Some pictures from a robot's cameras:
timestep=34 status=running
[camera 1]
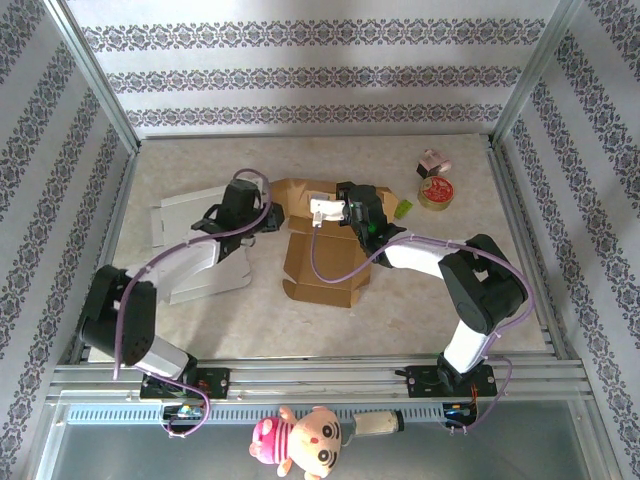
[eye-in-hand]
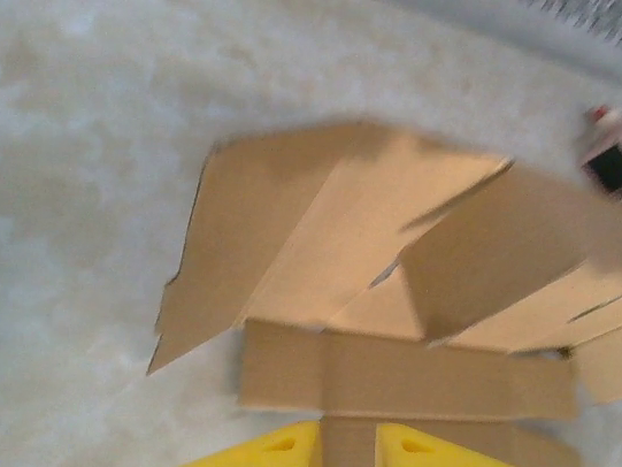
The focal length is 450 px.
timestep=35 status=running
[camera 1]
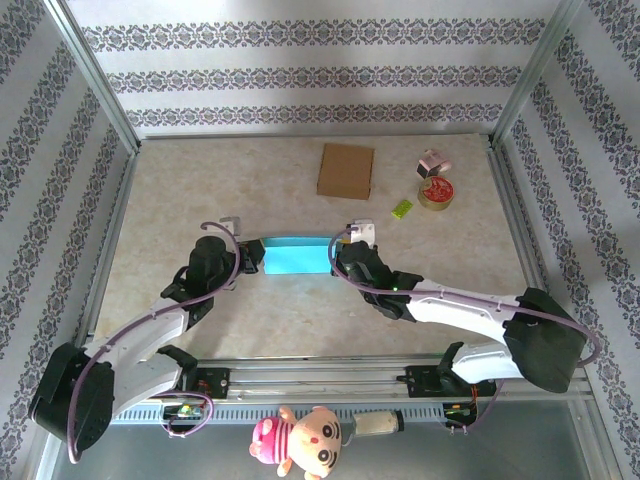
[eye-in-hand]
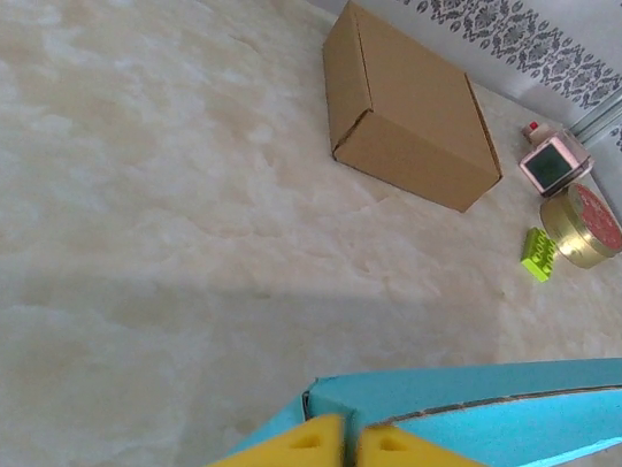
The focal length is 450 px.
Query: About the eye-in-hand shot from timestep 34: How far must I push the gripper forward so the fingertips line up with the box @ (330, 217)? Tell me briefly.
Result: 3.0 inches in the pointing direction.
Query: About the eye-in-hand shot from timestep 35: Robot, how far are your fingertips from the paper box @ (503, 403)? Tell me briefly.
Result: Estimated at 1.9 inches.
